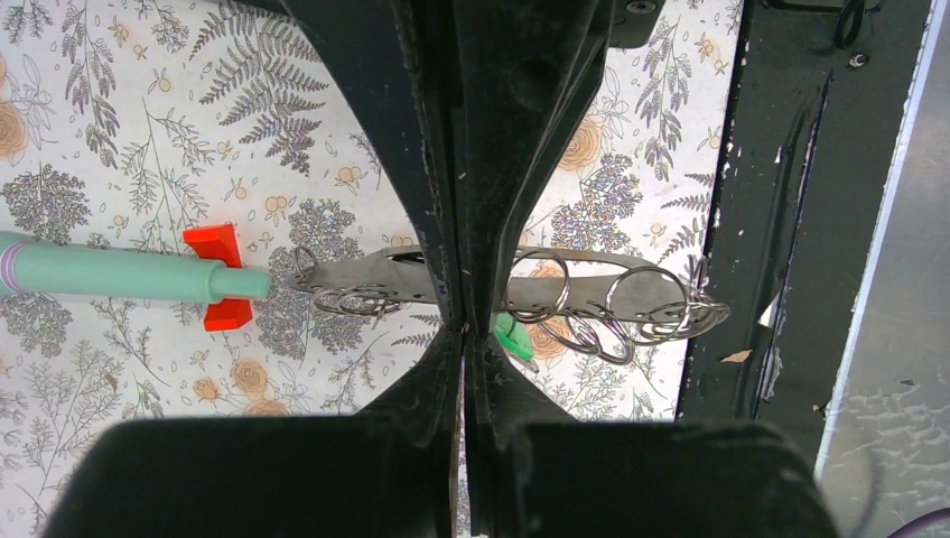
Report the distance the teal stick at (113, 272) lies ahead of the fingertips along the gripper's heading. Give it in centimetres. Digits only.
13.3
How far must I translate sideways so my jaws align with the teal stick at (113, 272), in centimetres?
left by 25.2
